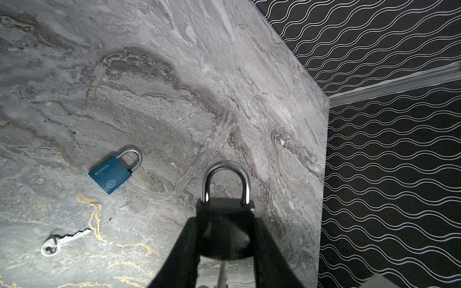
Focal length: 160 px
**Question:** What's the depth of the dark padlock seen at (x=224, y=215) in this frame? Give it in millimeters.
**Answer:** ~83 mm

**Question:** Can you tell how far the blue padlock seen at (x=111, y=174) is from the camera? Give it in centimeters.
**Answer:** ~21.8 cm

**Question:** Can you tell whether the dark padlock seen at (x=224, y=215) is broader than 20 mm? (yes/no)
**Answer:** Yes

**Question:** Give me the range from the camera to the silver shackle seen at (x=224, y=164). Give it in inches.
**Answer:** ~3.4 in

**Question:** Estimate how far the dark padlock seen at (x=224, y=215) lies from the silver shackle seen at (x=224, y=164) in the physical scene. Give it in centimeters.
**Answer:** ~2.4 cm

